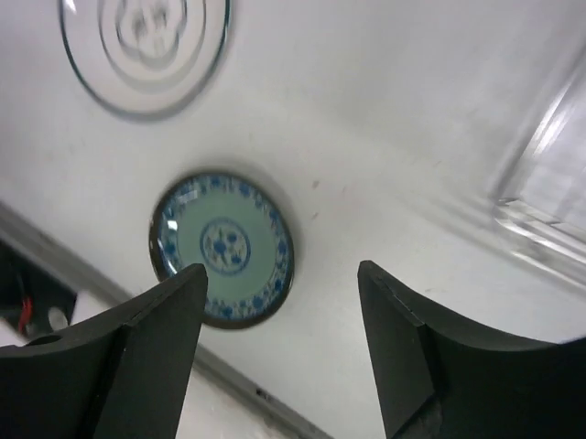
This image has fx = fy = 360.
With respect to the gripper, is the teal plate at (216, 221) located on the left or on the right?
Left.

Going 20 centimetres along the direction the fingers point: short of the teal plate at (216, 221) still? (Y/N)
N.

